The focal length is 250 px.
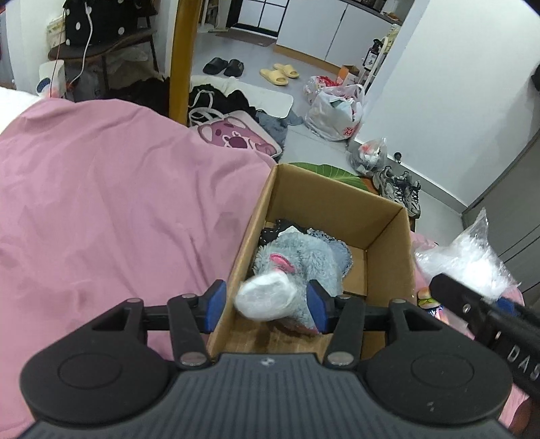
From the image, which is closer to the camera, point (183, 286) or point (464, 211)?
point (183, 286)

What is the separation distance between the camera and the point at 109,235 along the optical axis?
9.95 inches

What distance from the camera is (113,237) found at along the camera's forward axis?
253mm

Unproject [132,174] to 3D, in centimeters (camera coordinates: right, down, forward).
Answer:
(-18.3, -7.1, 30.4)

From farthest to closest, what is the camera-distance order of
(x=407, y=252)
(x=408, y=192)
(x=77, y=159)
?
(x=408, y=192) > (x=77, y=159) > (x=407, y=252)

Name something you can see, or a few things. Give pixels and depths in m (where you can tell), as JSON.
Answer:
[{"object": "white wad", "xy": [267, 301]}, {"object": "cardboard box", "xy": [388, 236], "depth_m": 0.270}]

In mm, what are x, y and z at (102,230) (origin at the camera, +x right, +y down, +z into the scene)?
(-195, 6, 252)

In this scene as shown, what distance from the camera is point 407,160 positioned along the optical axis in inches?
47.52

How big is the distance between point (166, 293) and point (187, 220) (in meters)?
0.09

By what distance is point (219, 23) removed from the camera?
2070mm

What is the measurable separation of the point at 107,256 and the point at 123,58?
1.31 m

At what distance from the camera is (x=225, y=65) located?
144.7 centimetres

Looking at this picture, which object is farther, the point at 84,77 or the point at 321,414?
the point at 84,77

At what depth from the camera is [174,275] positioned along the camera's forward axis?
25.5 centimetres

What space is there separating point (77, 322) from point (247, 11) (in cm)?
307.0

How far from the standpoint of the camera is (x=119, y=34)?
0.69 meters

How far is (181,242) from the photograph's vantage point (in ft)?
0.91

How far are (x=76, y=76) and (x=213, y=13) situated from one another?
2130 mm
